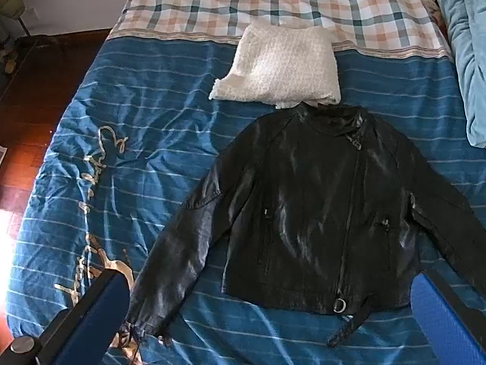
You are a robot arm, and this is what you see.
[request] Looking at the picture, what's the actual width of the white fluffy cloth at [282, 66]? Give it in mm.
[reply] 272 millimeters
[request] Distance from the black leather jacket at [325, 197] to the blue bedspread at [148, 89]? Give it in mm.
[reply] 557 millimeters
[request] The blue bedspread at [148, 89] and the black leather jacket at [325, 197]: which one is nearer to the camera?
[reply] the black leather jacket
